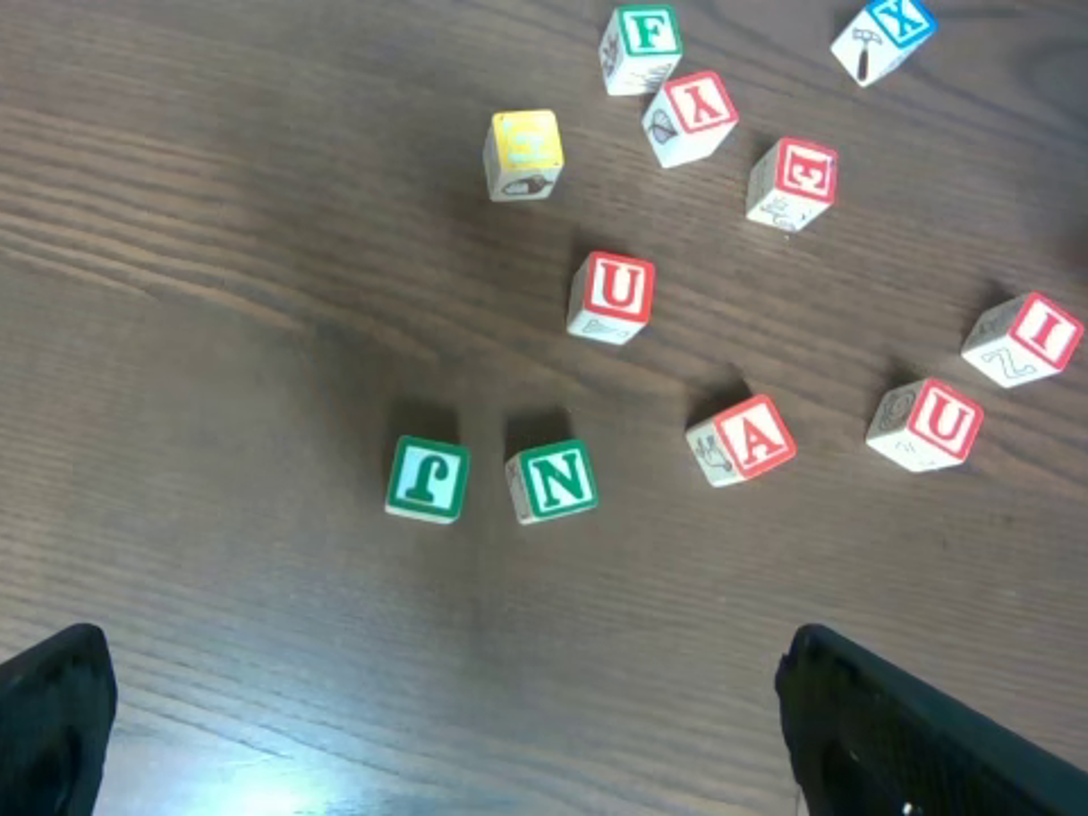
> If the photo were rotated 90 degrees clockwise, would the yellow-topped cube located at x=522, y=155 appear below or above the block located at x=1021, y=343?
above
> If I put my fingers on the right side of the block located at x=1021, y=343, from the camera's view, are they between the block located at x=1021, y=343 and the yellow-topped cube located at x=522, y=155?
no
